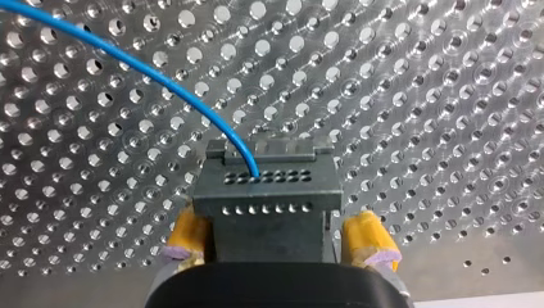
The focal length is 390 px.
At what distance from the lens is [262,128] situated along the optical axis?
249mm

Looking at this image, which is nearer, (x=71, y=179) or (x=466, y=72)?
(x=466, y=72)

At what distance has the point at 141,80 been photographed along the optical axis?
23.4 cm

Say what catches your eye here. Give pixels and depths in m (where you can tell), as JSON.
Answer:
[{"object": "blue cable", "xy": [162, 78]}, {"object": "grey connector block", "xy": [267, 193], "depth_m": 0.106}]

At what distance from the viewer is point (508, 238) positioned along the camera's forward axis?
29.0cm

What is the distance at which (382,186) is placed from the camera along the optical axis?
0.883 feet

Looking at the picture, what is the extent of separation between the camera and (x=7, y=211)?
0.279m

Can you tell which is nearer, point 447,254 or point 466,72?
point 466,72

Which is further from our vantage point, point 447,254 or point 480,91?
point 447,254

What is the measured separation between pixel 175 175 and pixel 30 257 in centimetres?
14.0

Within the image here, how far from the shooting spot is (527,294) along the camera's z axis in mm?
319

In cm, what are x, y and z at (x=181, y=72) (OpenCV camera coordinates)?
(-5.6, -5.6, 23.3)

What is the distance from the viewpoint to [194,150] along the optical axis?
256 millimetres

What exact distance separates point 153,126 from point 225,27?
0.078m

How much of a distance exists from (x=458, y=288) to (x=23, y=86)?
1.132 ft

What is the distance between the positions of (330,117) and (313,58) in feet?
0.127

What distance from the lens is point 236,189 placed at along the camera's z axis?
10.9 cm

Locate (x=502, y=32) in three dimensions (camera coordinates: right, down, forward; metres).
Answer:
(0.130, -0.075, 0.220)
